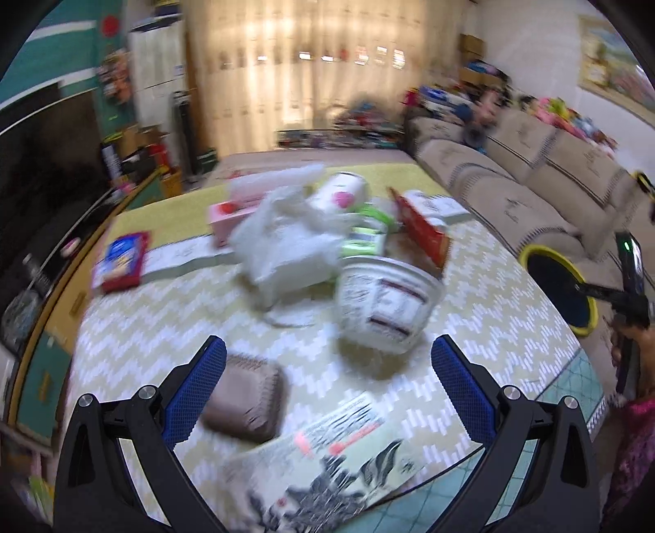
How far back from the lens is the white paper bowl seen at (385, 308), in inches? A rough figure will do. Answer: approx. 7 inches
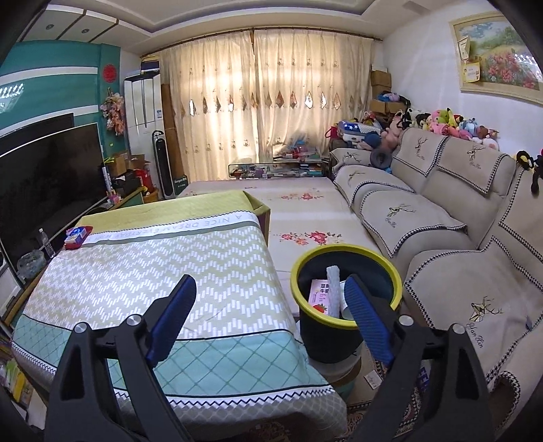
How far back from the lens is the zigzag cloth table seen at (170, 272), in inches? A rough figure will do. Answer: approx. 14 inches
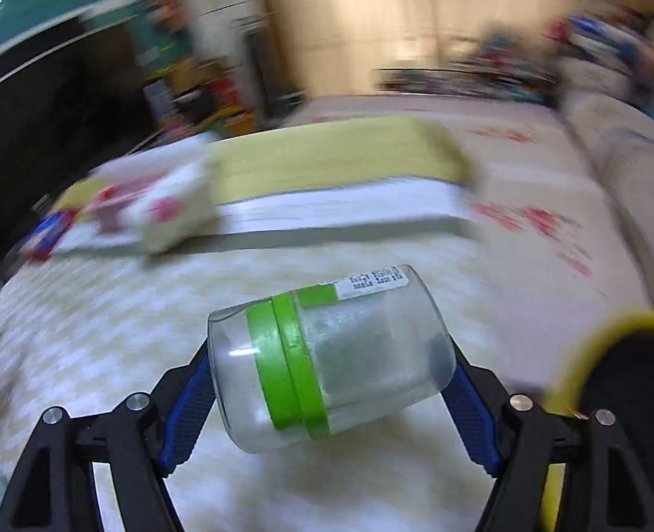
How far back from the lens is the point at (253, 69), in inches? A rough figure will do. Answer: approx. 80 inches
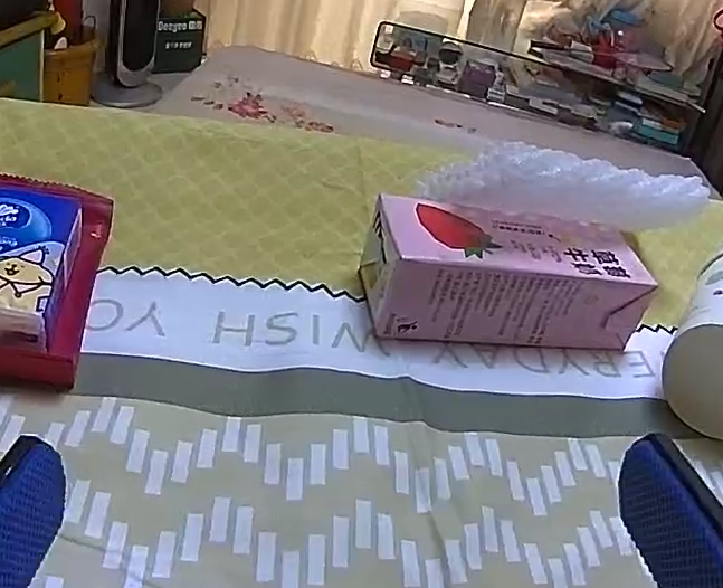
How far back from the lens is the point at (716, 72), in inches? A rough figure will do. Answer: approx. 89 inches
